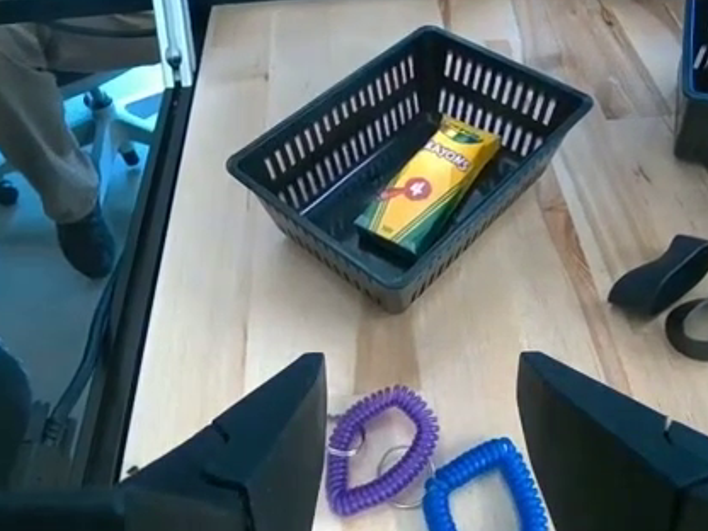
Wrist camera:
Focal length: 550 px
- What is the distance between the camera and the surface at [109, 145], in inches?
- Roughly 56.4 inches.
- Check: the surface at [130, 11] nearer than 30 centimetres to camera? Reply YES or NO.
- NO
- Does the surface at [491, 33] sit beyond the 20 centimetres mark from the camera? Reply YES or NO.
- YES
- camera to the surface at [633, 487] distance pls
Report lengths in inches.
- Its depth is about 2.6 inches.
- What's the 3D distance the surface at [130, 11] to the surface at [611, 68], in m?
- My estimate is 0.379 metres.
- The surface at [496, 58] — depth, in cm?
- Roughly 30.1 centimetres from the viewpoint.
